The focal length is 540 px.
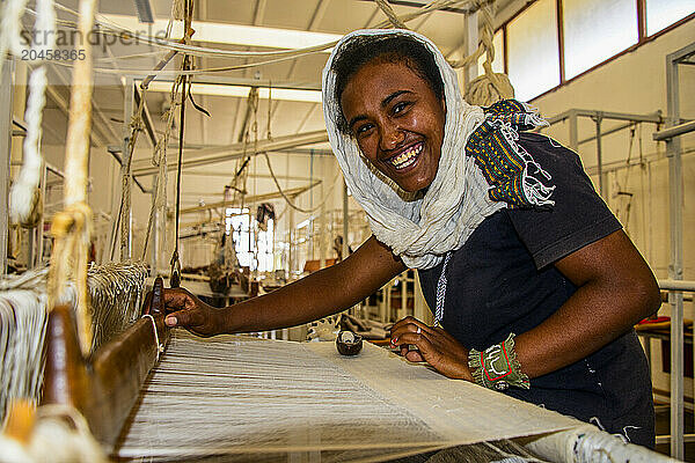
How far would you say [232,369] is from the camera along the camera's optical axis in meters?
0.78

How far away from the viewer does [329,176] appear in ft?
37.3

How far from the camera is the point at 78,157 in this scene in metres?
0.30

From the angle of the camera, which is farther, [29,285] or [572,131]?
[572,131]

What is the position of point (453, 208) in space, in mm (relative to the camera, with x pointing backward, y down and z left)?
(-901, -38, -177)

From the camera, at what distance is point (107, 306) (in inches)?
24.9

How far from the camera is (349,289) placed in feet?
4.04

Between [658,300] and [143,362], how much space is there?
659 mm

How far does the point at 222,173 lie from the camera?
10320 millimetres

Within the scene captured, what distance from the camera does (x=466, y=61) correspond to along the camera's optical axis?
1644 millimetres

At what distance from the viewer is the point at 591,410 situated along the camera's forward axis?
826mm

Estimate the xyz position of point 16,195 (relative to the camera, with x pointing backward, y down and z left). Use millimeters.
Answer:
(-323, -22, 198)

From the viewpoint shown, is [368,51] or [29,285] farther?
[368,51]

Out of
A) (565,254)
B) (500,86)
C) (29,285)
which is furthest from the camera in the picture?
(500,86)

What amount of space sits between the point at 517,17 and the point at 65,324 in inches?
254

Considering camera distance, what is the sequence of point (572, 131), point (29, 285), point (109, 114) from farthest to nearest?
point (109, 114), point (572, 131), point (29, 285)

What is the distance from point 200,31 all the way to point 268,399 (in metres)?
4.65

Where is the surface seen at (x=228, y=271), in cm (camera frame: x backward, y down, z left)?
(-339, 25, 74)

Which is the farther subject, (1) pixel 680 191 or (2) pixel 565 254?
(1) pixel 680 191

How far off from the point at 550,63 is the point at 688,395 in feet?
11.5

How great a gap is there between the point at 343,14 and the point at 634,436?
5176 mm

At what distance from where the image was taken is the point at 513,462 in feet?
1.83

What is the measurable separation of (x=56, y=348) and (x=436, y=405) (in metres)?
0.45
